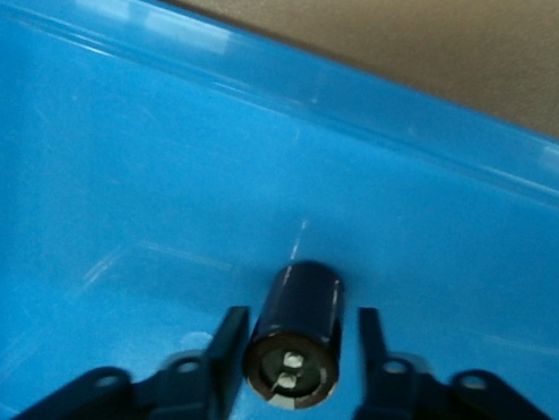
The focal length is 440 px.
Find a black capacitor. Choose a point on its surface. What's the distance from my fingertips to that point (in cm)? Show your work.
Where the fingertips would meet: pixel (301, 348), depth ≈ 16.4 cm
Black capacitor: pixel (294, 334), depth ≈ 12.9 cm
Forward = object depth - fingertip depth = 12.9 - 16.4 = -3.5 cm
Right of the fingertips ≈ 0.0 cm
Down from the fingertips ≈ -1.8 cm
Total distance = √(forward² + right² + down²) = √((-3.5)² + 0.0² + (-1.8)²) = 3.9 cm
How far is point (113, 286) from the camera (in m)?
0.178
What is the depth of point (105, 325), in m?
0.185
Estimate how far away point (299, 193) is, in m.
0.157
